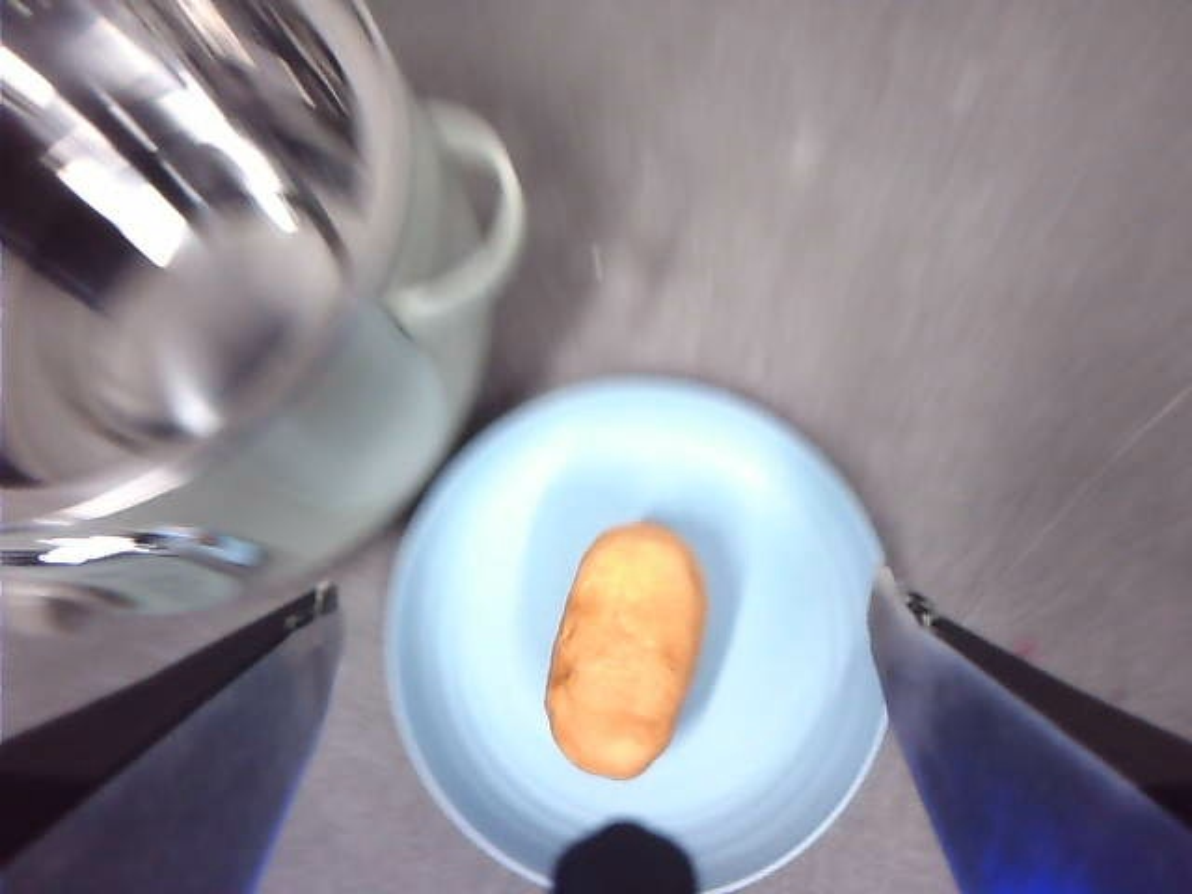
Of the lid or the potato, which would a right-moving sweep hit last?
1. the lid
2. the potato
2
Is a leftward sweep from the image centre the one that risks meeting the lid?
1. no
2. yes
2
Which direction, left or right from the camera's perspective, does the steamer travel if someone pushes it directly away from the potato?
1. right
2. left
2
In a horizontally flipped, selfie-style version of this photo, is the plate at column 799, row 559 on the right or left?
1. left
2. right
1
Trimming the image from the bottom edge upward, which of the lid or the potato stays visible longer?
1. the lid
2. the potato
1
